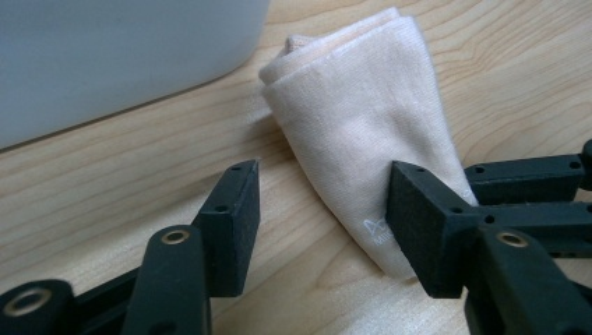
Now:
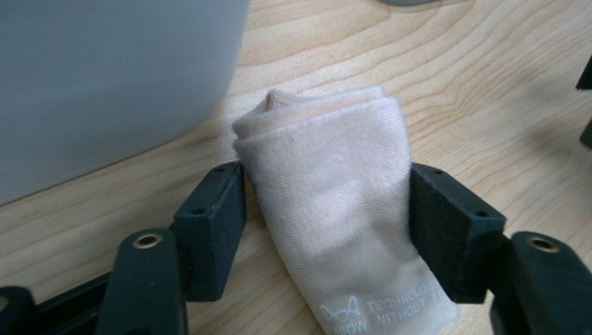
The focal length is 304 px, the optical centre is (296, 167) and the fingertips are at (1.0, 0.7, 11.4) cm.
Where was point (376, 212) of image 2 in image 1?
[408, 131]
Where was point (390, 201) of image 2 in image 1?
[420, 118]
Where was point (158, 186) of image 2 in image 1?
[200, 120]
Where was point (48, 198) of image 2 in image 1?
[109, 126]
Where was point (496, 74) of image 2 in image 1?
[513, 34]
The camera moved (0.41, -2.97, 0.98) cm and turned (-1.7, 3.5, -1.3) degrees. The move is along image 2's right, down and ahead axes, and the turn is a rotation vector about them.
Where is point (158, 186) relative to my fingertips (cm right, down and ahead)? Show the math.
In image 1: (200, 120)
Lens distortion: small
Without the rotation = (200, 120) rotated by (1.7, -3.5, 1.3) degrees = (180, 107)
Disparity in y = 107 − 186 = -79 px
Pixels from centre = 107 − 167 = -60 px
Depth = (focal length × move down − pixels from centre × move ahead) ÷ disparity = (304 × (-2.97) − (-60) × 0.98) ÷ (-79) = (-902.88 − (-58.8)) ÷ (-79) = -844.08 ÷ (-79) = 10.7 cm
Right of the camera = (x − centre x) × depth ÷ focal length = (158 − 296) × 10.7 ÷ 304 = -4.9 cm
Down from the camera = (y − centre y) × depth ÷ focal length = (186 − 167) × 10.7 ÷ 304 = 0.7 cm
Offset = (right, down, depth) − fingertips = (-4.9, 0.7, 10.7) − (1.0, 0.7, 11.4) = (-5.9, 0.0, -0.7) cm
Between the fingers? no
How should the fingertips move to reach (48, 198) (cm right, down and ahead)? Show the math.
In image 1: (109, 126)
Lens distortion: small
Without the rotation = (109, 126) rotated by (1.7, -3.5, 1.3) degrees = (83, 110)
Disparity in y = 110 − 198 = -88 px
Pixels from centre = 110 − 167 = -57 px
Depth = (focal length × move down − pixels from centre × move ahead) ÷ disparity = (304 × (-2.97) − (-57) × 0.98) ÷ (-88) = (-902.88 − (-55.86)) ÷ (-88) = -847.02 ÷ (-88) = 9.6 cm
Right of the camera = (x − centre x) × depth ÷ focal length = (48 − 296) × 9.6 ÷ 304 = -7.8 cm
Down from the camera = (y − centre y) × depth ÷ focal length = (198 − 167) × 9.6 ÷ 304 = 1.0 cm
Offset = (right, down, depth) − fingertips = (-7.8, 1.0, 9.6) − (1.0, 0.7, 11.4) = (-8.8, 0.3, -1.8) cm
Between the fingers? no
